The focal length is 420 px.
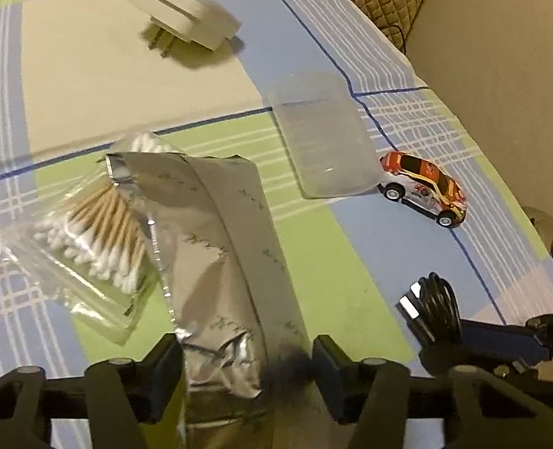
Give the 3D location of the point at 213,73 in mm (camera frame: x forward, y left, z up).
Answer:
(266, 41, 101)

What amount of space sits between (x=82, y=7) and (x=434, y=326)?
1.065ft

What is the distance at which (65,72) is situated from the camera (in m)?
0.233

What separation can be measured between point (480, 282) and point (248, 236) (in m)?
0.179

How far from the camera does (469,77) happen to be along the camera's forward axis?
0.772 metres

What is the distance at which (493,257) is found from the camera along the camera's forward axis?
259 mm

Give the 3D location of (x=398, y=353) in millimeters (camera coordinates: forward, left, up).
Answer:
(205, -64, -66)

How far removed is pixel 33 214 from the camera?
18.5 centimetres

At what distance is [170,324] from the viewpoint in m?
0.180

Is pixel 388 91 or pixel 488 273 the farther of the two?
pixel 388 91

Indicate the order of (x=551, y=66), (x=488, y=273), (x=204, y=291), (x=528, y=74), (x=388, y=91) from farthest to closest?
(x=528, y=74) > (x=551, y=66) > (x=388, y=91) > (x=488, y=273) > (x=204, y=291)

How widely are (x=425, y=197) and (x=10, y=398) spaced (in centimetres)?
23.7

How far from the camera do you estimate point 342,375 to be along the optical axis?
10.8cm

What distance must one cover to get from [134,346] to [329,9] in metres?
0.334

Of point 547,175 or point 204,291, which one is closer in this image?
point 204,291

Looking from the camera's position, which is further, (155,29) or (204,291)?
(155,29)

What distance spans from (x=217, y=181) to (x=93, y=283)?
0.082m

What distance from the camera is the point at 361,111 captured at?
28.9 cm

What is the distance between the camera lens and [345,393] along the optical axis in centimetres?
10.4

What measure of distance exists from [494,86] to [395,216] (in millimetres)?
660

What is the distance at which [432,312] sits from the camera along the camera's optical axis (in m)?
0.197

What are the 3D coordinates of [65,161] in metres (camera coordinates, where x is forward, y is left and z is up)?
(0.204, 0.113, 0.035)

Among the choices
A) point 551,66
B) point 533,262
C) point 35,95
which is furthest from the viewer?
point 551,66
